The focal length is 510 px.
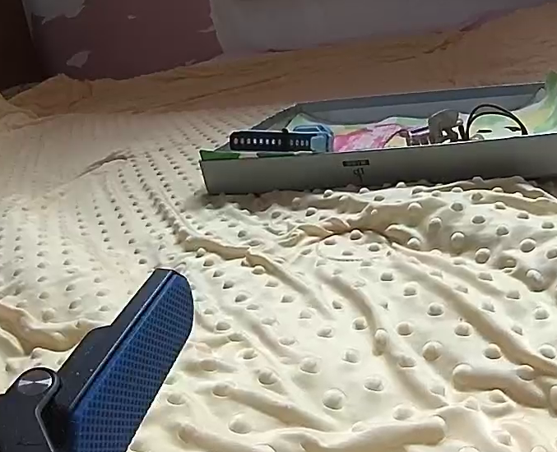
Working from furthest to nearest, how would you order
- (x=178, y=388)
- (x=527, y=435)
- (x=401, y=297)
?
(x=401, y=297) > (x=178, y=388) > (x=527, y=435)

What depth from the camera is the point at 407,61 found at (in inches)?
46.42

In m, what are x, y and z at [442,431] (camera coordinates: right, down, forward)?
(0.061, 0.086, 0.188)

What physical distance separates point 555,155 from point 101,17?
1720 millimetres

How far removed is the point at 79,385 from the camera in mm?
83

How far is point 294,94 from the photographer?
1.119 meters

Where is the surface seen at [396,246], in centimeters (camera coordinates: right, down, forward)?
(7.8, 1.5, 33.2)

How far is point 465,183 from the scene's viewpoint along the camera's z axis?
0.363 m

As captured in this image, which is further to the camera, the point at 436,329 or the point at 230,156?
the point at 230,156

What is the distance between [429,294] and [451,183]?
4.88 inches

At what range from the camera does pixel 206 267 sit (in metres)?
0.358

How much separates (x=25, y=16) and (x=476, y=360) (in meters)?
2.043

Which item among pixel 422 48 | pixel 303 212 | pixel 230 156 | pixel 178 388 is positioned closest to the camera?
pixel 178 388

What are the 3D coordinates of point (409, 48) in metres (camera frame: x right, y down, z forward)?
(0.329, -0.453, 1.209)

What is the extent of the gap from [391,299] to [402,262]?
3.3 centimetres

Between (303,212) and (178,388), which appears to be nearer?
(178,388)

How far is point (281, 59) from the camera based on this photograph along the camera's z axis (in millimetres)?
1356

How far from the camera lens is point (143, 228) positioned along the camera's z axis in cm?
46.1

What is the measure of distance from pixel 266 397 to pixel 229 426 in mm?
22

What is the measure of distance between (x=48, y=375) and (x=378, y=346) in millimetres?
189

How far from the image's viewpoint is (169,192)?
0.529m

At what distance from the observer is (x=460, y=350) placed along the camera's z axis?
0.234 metres

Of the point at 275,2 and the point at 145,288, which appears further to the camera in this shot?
the point at 275,2
